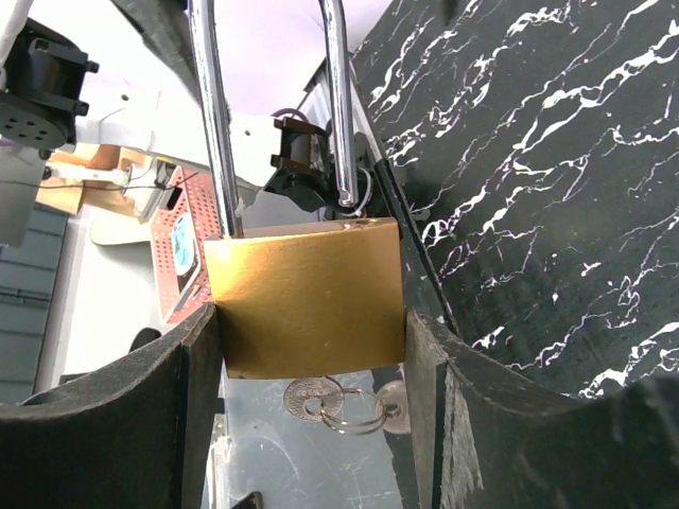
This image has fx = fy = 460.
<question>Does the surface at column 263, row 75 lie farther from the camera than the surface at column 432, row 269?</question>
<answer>Yes</answer>
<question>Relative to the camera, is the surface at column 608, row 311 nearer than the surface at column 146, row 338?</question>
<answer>Yes</answer>
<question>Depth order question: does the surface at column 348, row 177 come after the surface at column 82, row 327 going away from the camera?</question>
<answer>No</answer>
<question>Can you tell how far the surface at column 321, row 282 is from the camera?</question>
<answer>135 mm</answer>
